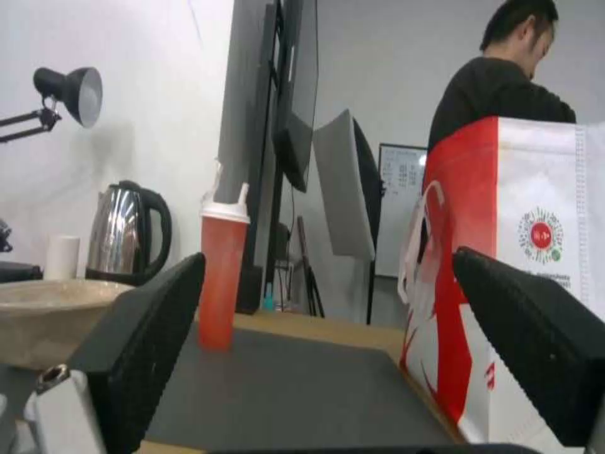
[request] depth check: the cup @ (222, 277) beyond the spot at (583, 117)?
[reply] no
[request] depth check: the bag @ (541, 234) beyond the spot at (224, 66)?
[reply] no
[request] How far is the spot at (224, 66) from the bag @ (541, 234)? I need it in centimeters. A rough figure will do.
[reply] About 91 centimeters, straight-line.
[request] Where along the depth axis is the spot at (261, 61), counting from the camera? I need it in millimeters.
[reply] About 1065 millimeters.
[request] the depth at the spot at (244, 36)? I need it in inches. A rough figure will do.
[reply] 43 inches, roughly.
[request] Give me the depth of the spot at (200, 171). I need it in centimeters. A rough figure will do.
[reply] Estimated at 96 centimeters.
